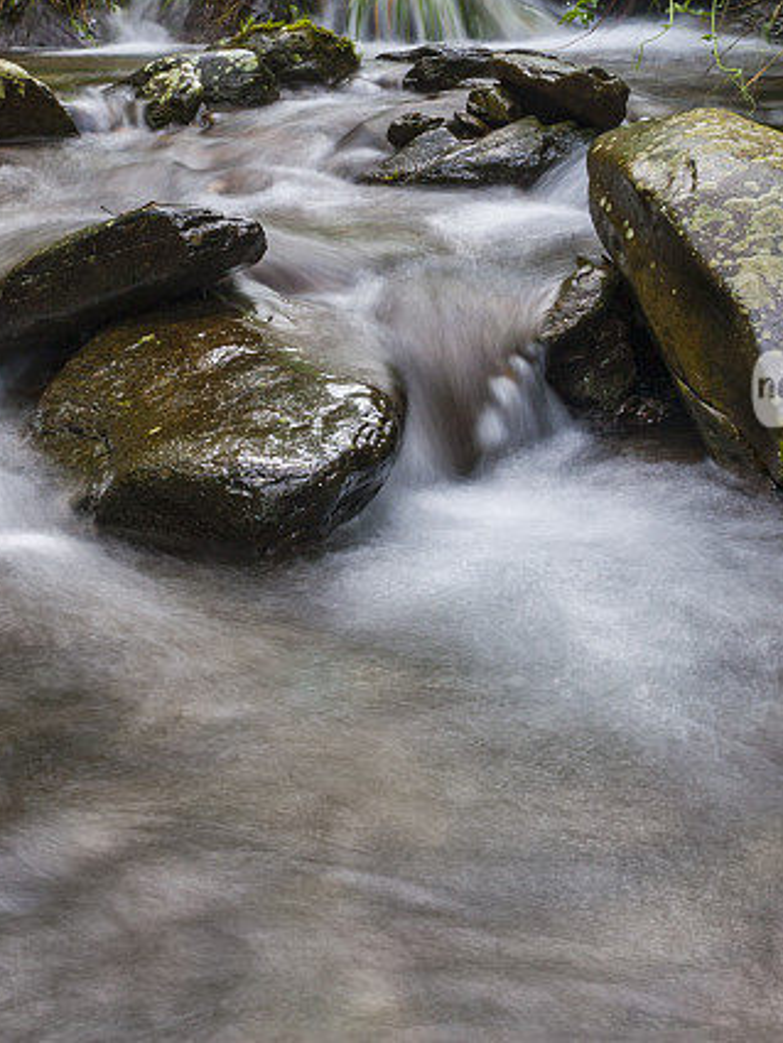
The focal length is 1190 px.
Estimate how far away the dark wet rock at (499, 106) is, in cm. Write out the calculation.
Endpoints: (471, 88), (511, 123)
True span ≈ 25.3 cm
Span in pixels = sqrt((511 - 471)^2 + (123 - 88)^2) = 53 px
Distance = focal length * true span / span in pixels = 1190 * 25.3 / 53 = 568.1 cm
